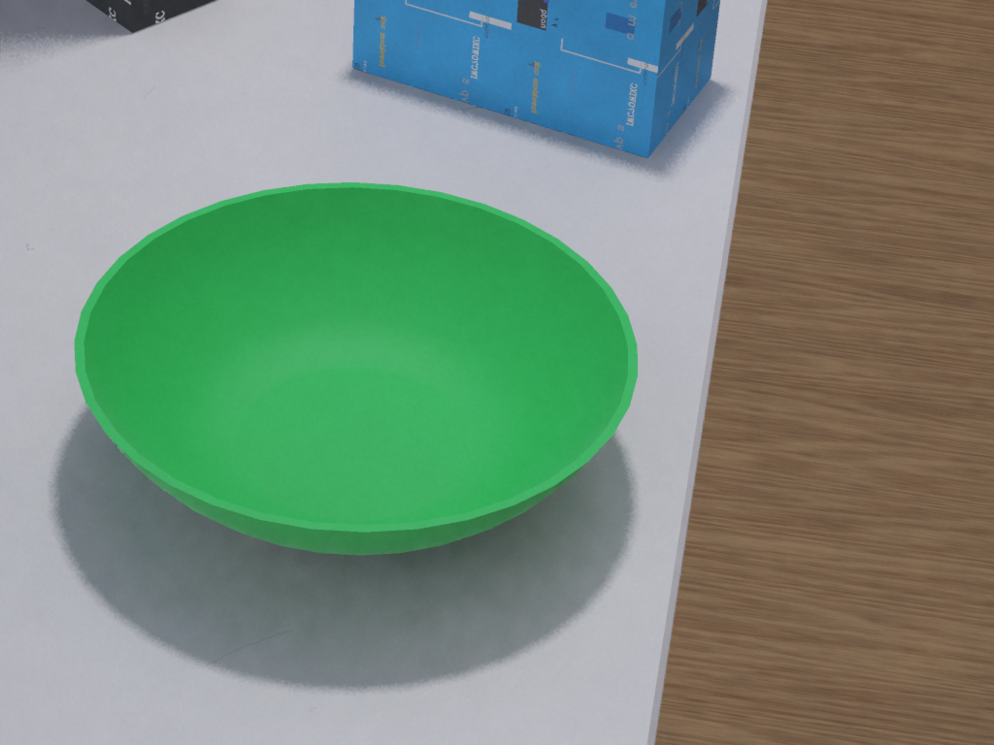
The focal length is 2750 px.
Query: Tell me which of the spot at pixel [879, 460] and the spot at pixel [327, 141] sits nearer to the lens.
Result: The spot at pixel [327, 141].
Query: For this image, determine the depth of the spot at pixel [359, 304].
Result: 91.4 cm.
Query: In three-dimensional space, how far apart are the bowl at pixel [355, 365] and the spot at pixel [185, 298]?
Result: 6.0 cm.
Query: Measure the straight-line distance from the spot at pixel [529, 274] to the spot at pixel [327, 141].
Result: 14.3 cm.
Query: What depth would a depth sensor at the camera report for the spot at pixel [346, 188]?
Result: 91.3 cm.
